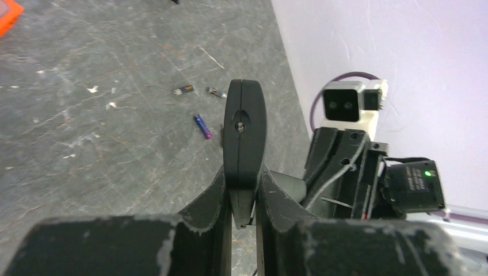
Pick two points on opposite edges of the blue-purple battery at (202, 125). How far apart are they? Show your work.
Physical span ~ 4.4 cm
Endpoints: (195, 115), (210, 138)
Apparent span = sqrt((210 - 195)**2 + (138 - 115)**2) = 27 px
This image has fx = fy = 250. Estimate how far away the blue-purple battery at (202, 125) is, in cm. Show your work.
Distance from the camera = focal length * physical span / apparent span = 250 * 4.4 / 27 = 40.7 cm
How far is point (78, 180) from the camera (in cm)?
24.4
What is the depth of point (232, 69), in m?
0.501
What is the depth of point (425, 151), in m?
0.672
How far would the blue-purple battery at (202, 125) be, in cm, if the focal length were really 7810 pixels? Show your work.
Distance from the camera = focal length * physical span / apparent span = 7810 * 4.4 / 27 = 1272.7 cm
